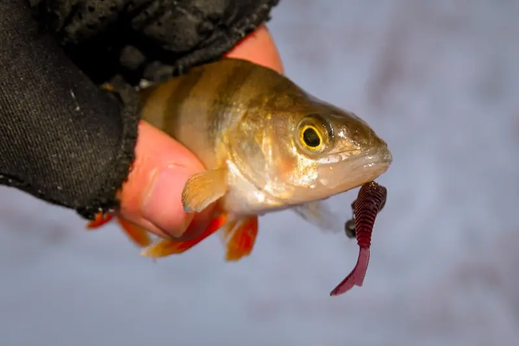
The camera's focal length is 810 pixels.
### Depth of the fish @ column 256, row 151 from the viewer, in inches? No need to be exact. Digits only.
11

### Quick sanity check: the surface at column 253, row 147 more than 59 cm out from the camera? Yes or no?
no

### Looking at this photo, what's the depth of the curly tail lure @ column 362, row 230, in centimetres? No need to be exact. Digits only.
24

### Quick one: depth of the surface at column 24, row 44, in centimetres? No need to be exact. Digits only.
25

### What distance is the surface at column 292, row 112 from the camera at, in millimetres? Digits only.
268

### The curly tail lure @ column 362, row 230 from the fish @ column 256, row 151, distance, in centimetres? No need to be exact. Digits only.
5

